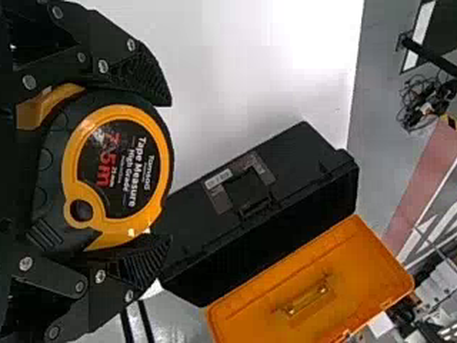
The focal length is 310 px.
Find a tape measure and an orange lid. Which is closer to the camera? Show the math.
Tape measure: at (106, 153), depth: about 13.4 cm
Orange lid: at (312, 299), depth: about 59.1 cm
Depths: 13.4 < 59.1
Closer: tape measure
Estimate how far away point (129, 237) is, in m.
0.15
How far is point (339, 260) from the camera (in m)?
0.62
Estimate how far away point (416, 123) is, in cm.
240.4
